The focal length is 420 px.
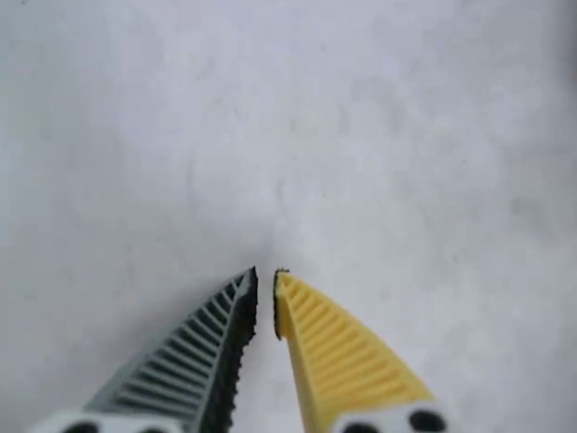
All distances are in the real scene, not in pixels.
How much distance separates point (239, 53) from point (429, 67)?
6.8cm

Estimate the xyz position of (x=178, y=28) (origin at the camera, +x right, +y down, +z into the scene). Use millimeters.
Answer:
(-40, -67, 150)

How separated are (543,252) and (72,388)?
167mm

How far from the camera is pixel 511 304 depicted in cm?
14.2

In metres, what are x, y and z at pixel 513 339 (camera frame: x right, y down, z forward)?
(0.076, 0.041, 0.141)

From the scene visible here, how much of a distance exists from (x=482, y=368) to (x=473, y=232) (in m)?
0.046

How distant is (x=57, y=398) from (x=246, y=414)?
0.210 ft

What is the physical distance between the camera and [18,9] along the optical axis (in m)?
0.149

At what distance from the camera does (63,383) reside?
0.466 ft

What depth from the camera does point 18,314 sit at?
0.144m

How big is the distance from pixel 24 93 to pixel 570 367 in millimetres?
210

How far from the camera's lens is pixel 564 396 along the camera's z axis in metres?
0.137

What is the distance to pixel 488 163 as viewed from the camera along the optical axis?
14.6cm

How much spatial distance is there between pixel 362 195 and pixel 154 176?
7.3 centimetres

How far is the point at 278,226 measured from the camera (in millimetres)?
145

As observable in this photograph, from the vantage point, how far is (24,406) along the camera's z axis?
14.1cm

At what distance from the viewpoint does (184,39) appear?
150 mm

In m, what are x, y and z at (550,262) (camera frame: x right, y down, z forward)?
(0.090, 0.016, 0.143)
